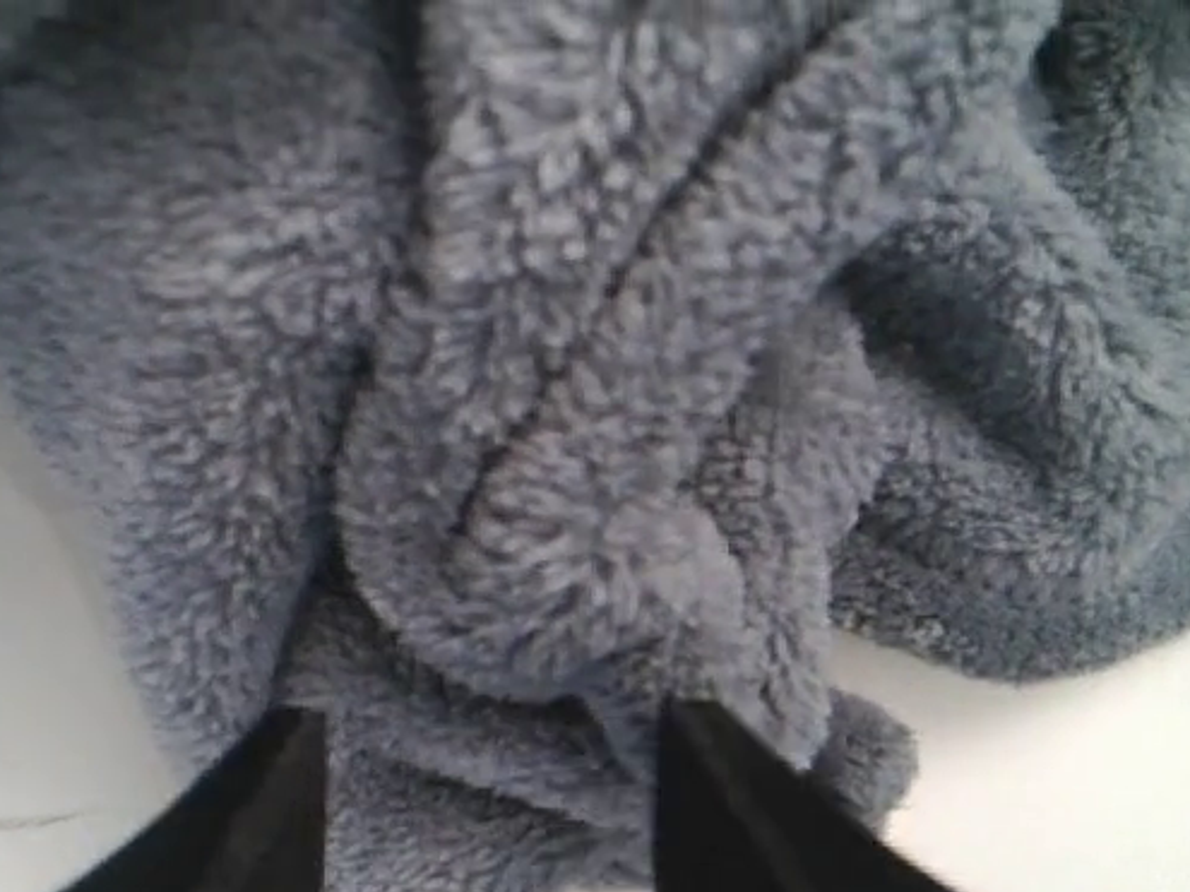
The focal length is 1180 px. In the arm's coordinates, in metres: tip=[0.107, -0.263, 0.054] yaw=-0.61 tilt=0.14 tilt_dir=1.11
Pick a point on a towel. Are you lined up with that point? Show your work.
Towel: pixel (496, 371)
Where the gripper would land: (501, 763)
Gap right in the picture ≈ -0.001 m
Gap up in the picture ≈ 0.048 m
Picture right, in the arm's axes = (cos(yaw), sin(yaw)) = (cos(-0.61), sin(-0.61)) = (0.820, -0.573)
Picture up, in the arm's axes = (-sin(yaw), cos(yaw)) = (0.573, 0.820)
Move = gap right * picture right + gap up * picture up = -0.001 * (0.820, -0.573) + 0.048 * (0.573, 0.820) = (0.027, 0.040) m
Target = tip + move = (0.107, -0.263) + (0.027, 0.040) = (0.134, -0.223) m
Length of the move = sqrt(0.027^2 + 0.040^2) = 0.048 m
Lined up (within 0.02 m)? 0.048 >= 0.02, so no
